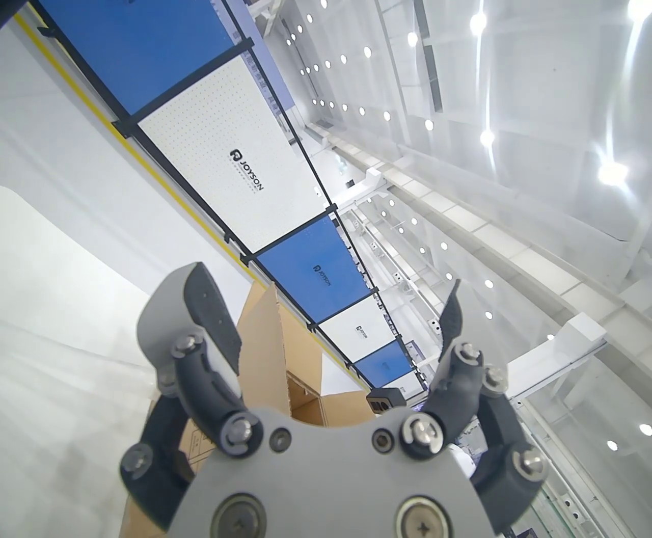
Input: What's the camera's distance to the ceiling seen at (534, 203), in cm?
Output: 436.1 centimeters or so.
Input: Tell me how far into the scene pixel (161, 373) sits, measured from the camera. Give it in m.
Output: 0.074 meters, roughly.
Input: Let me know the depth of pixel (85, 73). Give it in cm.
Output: Somewhere near 148.7 centimeters.
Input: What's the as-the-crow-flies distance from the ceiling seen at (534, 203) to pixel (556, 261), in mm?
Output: 1192 millimeters
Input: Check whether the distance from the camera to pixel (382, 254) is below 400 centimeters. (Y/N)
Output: N.
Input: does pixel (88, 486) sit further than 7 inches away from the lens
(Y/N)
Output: Y.
